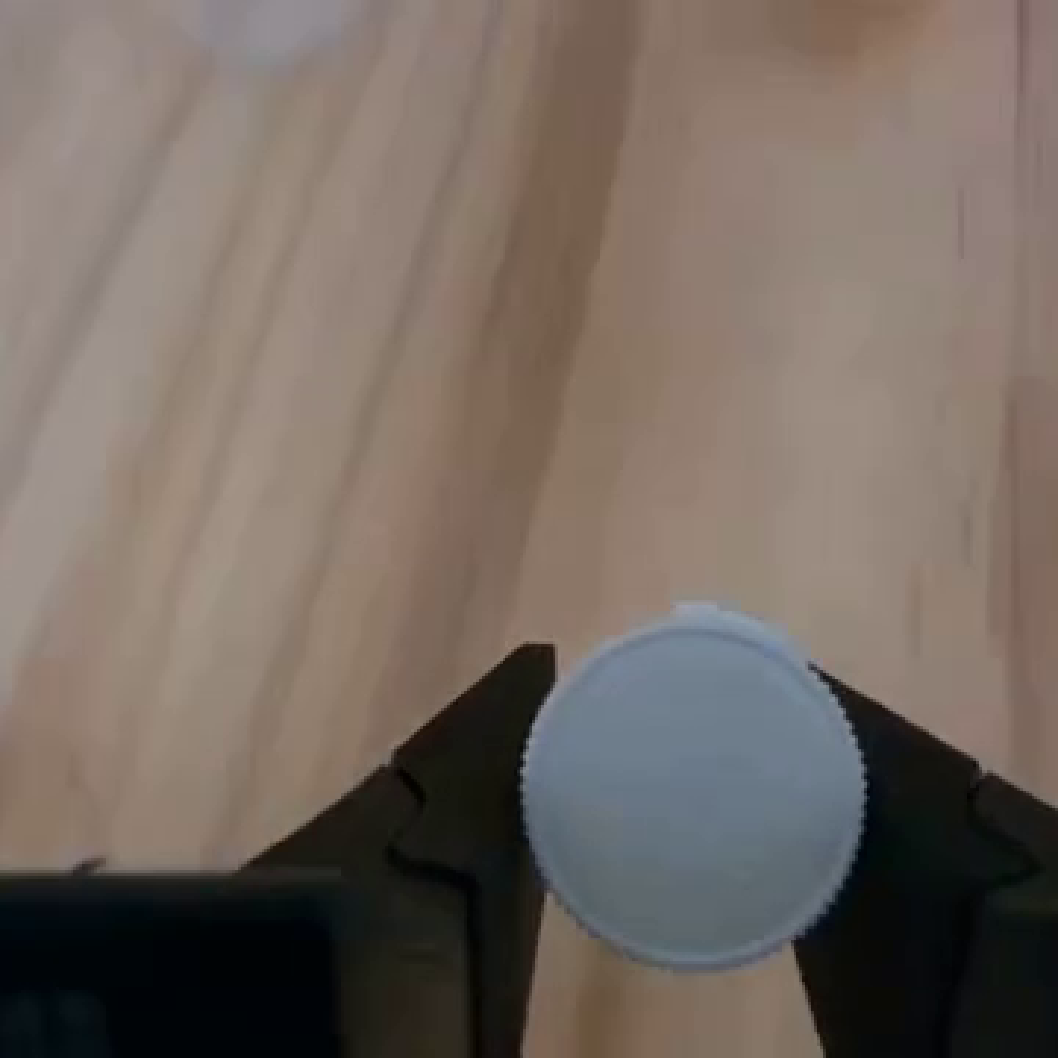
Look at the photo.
- Checking: how far is the white cap at x=689, y=753 from my camera right now? I need it in millimeters. Roughly is fine.
- Approx. 74 mm
- What does the white cap at x=689, y=753 measure across? I need it in millimeters. Roughly is fine.
- Approx. 27 mm
